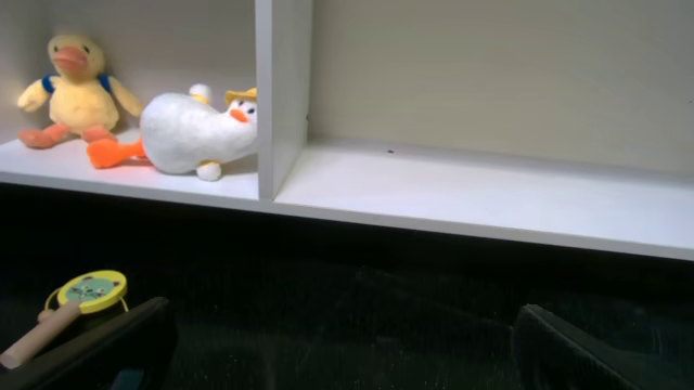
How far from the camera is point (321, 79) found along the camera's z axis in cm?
45.6

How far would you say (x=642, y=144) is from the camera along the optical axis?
1.547 feet

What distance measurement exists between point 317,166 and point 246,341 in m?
0.19

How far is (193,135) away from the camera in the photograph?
1.009 feet

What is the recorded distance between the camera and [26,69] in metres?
0.39

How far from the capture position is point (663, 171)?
18.73 inches

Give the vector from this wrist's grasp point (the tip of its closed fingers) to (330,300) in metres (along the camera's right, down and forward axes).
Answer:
(-0.016, 0.064, 0.226)

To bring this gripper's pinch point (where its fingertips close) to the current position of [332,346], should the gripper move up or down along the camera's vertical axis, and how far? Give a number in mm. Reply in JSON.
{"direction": "down", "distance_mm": 89}

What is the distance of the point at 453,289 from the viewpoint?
0.34m

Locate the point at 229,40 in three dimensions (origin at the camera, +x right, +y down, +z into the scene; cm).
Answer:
(-14.1, -19.0, 42.2)

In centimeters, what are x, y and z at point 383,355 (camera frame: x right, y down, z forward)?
(2.8, 12.4, 27.7)

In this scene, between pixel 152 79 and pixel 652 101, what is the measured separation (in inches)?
24.96

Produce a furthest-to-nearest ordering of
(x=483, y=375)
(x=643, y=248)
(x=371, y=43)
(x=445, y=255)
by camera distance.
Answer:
(x=371, y=43)
(x=445, y=255)
(x=643, y=248)
(x=483, y=375)

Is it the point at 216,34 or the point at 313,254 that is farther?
the point at 216,34

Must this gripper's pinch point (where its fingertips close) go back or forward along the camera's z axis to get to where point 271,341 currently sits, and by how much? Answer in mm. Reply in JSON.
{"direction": "forward", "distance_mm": 183}

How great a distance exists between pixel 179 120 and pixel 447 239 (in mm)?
304

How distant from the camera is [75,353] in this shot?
65 millimetres

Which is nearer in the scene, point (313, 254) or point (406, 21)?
point (313, 254)

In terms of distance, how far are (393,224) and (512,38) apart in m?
0.29

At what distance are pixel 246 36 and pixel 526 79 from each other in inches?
13.69

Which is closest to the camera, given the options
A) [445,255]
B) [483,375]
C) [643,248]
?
[483,375]

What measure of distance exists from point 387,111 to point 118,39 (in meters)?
0.34

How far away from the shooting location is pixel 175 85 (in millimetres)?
453

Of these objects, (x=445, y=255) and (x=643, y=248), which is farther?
(x=445, y=255)

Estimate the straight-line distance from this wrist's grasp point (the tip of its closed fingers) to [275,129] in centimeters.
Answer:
22.0

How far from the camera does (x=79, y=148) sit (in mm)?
369

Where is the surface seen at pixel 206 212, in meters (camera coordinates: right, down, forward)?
(-0.165, 0.017, 0.415)
